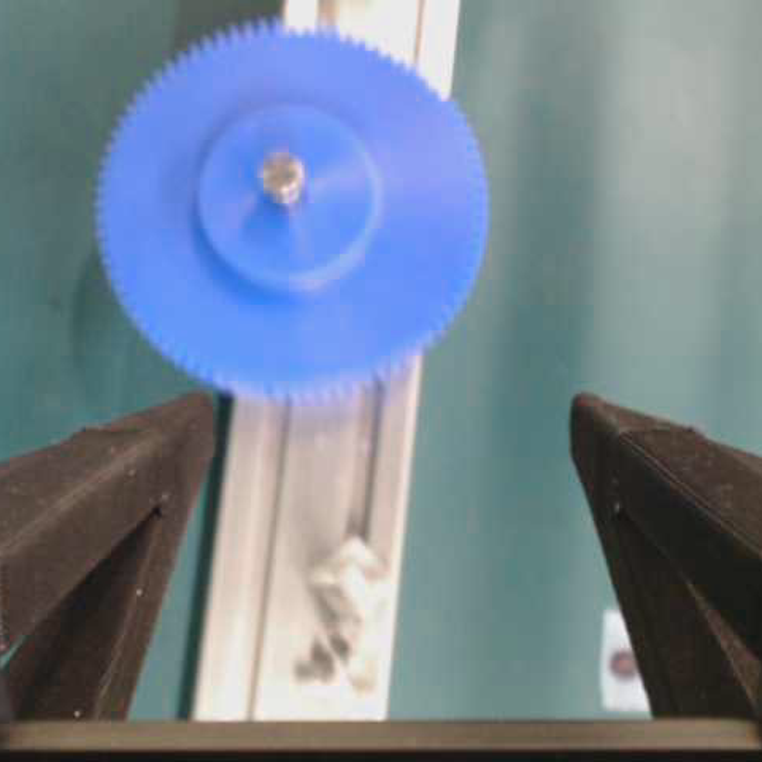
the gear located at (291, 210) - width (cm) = 12
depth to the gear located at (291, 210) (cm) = 29
